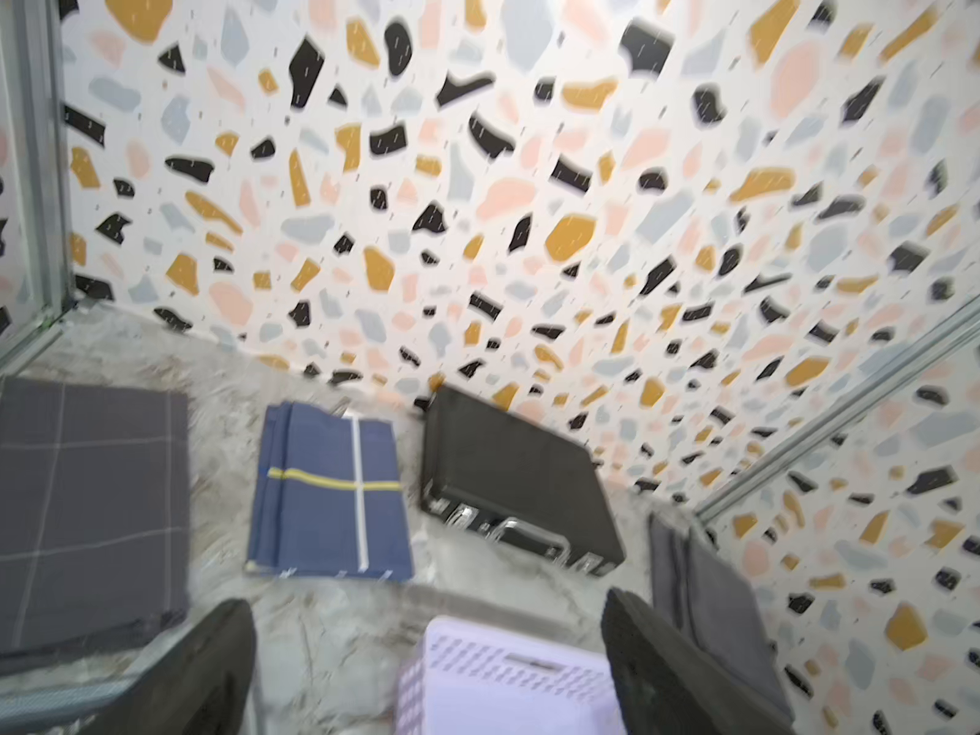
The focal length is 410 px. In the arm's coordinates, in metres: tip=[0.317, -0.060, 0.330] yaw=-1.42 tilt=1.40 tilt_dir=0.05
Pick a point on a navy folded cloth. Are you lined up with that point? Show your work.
Navy folded cloth: pixel (332, 495)
Where the gripper would land if lowered straight down: below the image
Gap right in the image ≈ 0.036 m
Gap up in the image ≈ 0.243 m
Image right, in the arm's axes = (cos(yaw), sin(yaw)) = (cos(-1.42), sin(-1.42)) = (0.150, -0.989)
Image up, in the arm's axes = (-sin(yaw), cos(yaw)) = (0.989, 0.150)
Move = gap right × image right + gap up × image up = 0.036 × (0.150, -0.989) + 0.243 × (0.989, 0.150) = (0.246, 0.001) m
New position = tip + move = (0.317, -0.060) + (0.246, 0.001) = (0.563, -0.059) m
Length of the move = √(0.246² + 0.001²) = 0.246 m
Lined up (within 0.02 m)? 0.246 ≥ 0.02, so no
